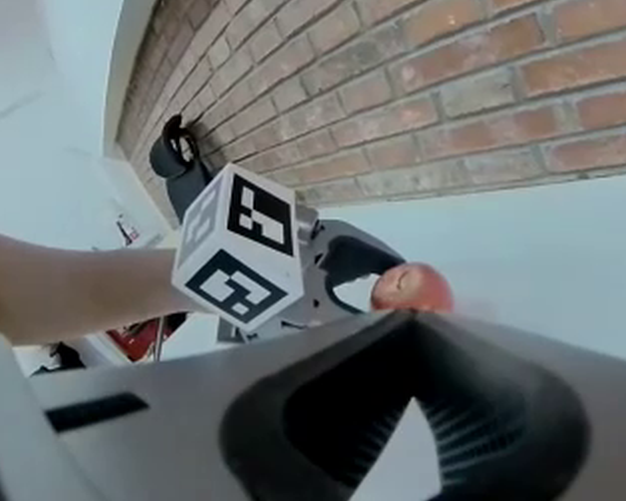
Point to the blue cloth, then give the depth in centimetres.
Blue cloth not visible
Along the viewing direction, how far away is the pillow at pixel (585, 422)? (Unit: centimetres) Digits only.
Not in this picture
